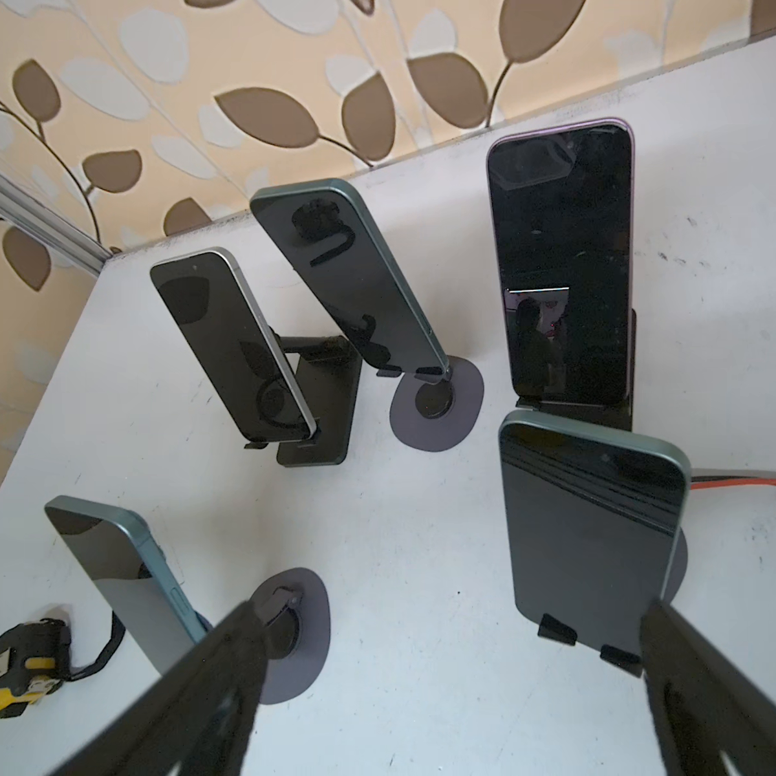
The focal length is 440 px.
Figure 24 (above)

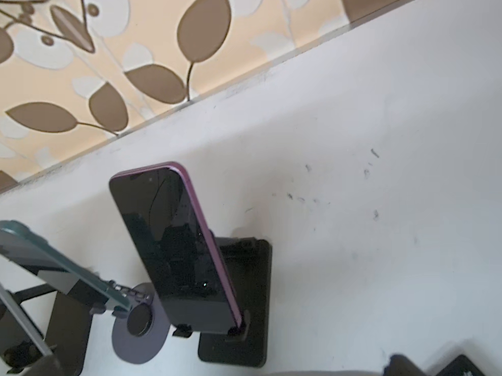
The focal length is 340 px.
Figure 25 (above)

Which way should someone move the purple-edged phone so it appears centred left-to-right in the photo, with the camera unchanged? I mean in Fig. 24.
left
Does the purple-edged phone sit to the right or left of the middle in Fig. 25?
left
